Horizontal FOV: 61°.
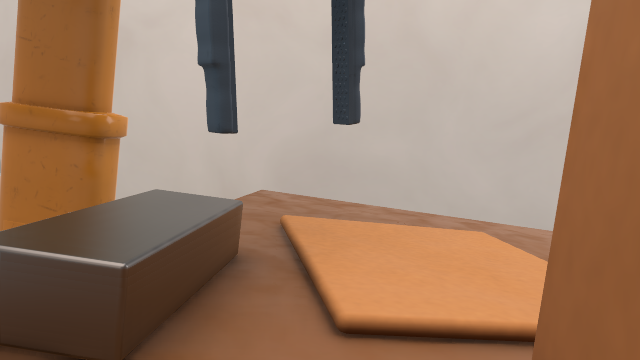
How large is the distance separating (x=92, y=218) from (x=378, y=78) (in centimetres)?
137.8

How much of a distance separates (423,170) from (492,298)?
1.304m

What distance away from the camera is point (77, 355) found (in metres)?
0.155

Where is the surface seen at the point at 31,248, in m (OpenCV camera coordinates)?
(-0.083, 0.020, 0.156)

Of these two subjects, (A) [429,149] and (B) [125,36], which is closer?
(A) [429,149]

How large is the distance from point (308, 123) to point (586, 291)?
4.919ft

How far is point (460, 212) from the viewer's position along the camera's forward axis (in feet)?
4.971

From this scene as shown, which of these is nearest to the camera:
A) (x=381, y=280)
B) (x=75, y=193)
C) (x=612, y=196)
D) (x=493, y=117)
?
(x=612, y=196)

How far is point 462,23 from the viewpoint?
1.473 metres

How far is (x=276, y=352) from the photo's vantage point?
176 millimetres

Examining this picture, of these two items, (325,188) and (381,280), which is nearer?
(381,280)

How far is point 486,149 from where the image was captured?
148.9 centimetres

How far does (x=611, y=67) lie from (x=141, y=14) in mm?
1720

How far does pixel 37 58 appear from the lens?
66.1cm

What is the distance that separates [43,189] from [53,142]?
60 mm

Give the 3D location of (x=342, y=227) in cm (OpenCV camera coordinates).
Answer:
(1.5, 3.2, 36.5)

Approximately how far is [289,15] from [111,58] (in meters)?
0.943

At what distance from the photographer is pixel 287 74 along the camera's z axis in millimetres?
1568

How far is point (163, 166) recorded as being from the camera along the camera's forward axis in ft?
5.440

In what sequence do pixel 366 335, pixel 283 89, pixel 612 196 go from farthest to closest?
pixel 283 89
pixel 366 335
pixel 612 196

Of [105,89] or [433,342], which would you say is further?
[105,89]

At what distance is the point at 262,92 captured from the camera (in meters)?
1.586

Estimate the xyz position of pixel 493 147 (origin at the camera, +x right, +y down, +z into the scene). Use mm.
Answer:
(475, -89, 1486)
